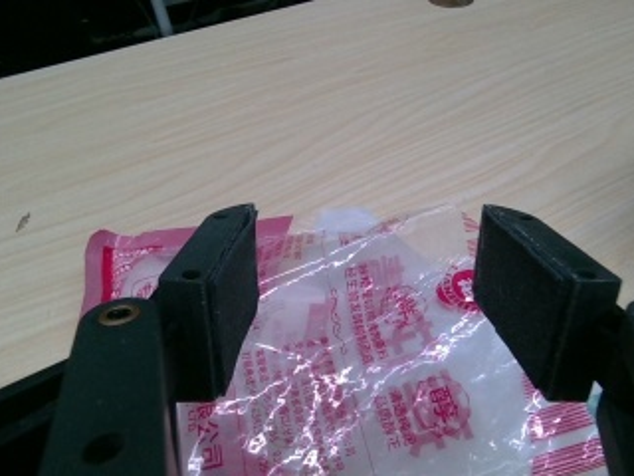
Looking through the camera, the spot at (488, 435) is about 14 centimeters away.
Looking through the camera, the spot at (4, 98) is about 38 centimeters away.
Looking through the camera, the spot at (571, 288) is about 7 centimeters away.
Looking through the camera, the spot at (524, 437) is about 14 centimeters away.
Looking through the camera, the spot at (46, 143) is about 33 centimeters away.
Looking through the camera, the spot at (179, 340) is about 8 centimeters away.
